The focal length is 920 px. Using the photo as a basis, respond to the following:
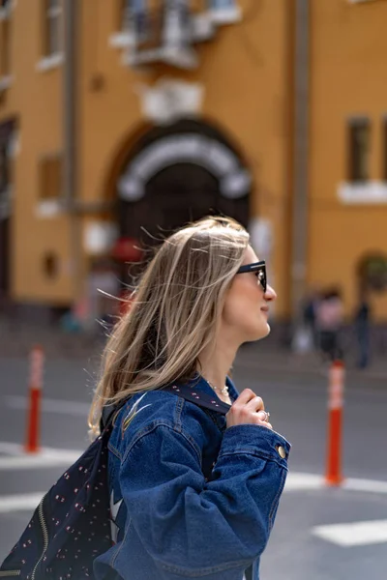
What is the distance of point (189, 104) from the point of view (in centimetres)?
2164

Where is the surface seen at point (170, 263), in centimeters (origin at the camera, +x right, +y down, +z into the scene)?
(-5, -6, 222)

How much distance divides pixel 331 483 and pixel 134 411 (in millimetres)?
5170

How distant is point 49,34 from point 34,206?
4.77m

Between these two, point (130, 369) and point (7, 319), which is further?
point (7, 319)

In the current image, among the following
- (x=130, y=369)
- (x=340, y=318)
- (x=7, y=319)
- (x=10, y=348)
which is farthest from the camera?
(x=7, y=319)

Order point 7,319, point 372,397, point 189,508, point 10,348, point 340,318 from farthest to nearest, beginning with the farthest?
1. point 7,319
2. point 10,348
3. point 340,318
4. point 372,397
5. point 189,508

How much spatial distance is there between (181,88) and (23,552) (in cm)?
2016

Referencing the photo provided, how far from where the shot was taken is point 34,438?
817 centimetres

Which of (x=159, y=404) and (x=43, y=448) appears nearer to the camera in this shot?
(x=159, y=404)

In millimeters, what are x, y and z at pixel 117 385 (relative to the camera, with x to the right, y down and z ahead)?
(-188, 237, 2283)

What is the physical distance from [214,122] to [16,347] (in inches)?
271

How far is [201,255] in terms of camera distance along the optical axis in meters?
2.20

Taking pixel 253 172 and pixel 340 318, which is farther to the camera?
pixel 253 172

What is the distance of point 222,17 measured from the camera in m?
20.6

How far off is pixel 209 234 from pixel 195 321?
220 mm

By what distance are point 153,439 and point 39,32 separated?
24.9 metres

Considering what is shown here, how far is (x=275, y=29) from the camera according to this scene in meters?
19.8

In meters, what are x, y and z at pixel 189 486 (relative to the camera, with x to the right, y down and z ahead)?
(-0.01, 0.40, 1.88)

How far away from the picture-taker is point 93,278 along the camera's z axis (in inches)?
887

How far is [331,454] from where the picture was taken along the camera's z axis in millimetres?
7055

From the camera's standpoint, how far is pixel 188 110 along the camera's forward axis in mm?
21734

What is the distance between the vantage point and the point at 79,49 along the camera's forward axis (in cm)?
2409
